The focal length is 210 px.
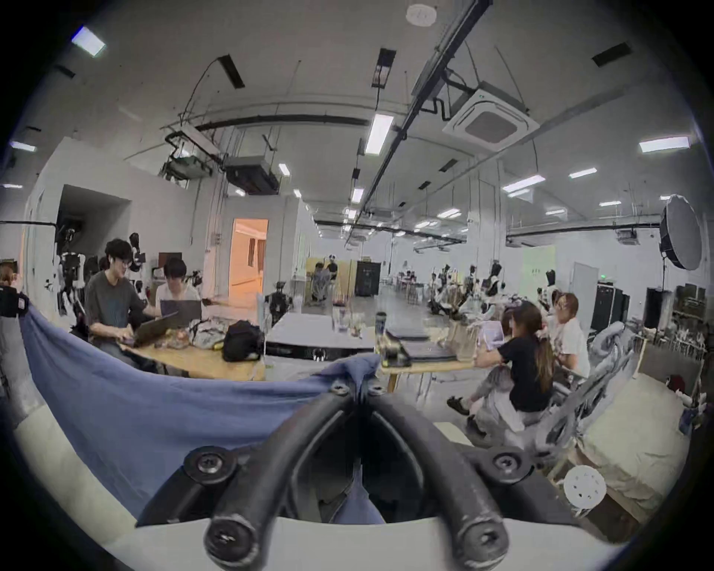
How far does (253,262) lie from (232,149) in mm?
3416

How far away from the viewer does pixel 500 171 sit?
5.113 metres

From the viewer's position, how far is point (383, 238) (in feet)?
24.960

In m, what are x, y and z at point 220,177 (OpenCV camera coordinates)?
(-3.831, -3.059, 4.641)

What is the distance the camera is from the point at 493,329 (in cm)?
147.8

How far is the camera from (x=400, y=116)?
300.6 centimetres

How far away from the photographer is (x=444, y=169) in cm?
662.5

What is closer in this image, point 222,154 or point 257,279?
point 222,154

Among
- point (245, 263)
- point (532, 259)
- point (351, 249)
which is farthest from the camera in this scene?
point (351, 249)

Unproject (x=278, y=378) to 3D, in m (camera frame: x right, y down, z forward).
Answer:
(-0.424, 0.502, 1.028)

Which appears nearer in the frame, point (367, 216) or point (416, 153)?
point (416, 153)

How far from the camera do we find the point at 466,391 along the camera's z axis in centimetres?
196.5

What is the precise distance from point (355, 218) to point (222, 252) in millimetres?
4921

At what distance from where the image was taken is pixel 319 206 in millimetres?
7921

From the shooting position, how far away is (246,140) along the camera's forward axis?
15.894 feet

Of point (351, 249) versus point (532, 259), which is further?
point (351, 249)

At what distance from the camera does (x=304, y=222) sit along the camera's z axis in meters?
6.601

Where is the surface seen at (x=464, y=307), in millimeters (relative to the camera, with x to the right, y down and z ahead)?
(2551, 510, 4598)

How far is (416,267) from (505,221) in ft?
11.200

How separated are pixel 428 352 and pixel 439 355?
6.7 cm

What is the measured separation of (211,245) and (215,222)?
0.673 metres

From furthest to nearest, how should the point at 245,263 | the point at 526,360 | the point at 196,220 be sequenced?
the point at 245,263, the point at 196,220, the point at 526,360

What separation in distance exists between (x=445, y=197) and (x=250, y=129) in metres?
6.937
